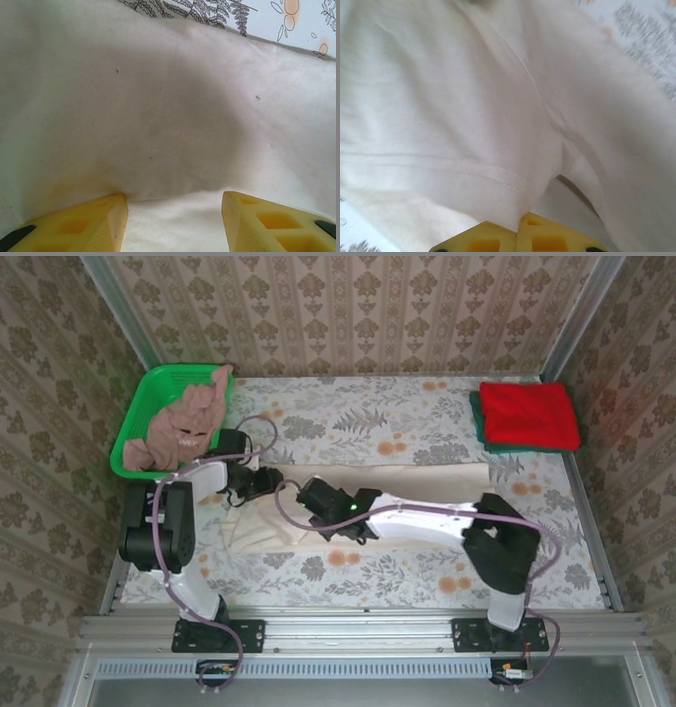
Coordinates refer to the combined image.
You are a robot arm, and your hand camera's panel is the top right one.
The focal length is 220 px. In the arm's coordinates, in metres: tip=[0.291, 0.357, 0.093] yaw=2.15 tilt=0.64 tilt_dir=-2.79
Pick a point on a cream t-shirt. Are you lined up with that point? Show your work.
Cream t-shirt: at (442, 103)
Spot straight below the gripper: (497, 203)
Error right in the picture ≈ -0.041 m
Error up in the picture ≈ 0.071 m
Picture right, in the arm's axes = (cos(yaw), sin(yaw)) = (cos(2.15), sin(2.15)) = (-0.547, 0.837)
Picture up, in the arm's axes = (-sin(yaw), cos(yaw)) = (-0.837, -0.547)
Move = error right × picture right + error up × picture up = -0.041 × (-0.547, 0.837) + 0.071 × (-0.837, -0.547) = (-0.037, -0.073) m
Target = tip + move = (0.291, 0.357) + (-0.037, -0.073) = (0.254, 0.284) m
Length of the move = √((-0.037)² + (-0.073)²) = 0.082 m
Lined up (within 0.02 m)? 0.082 ≥ 0.02, so no
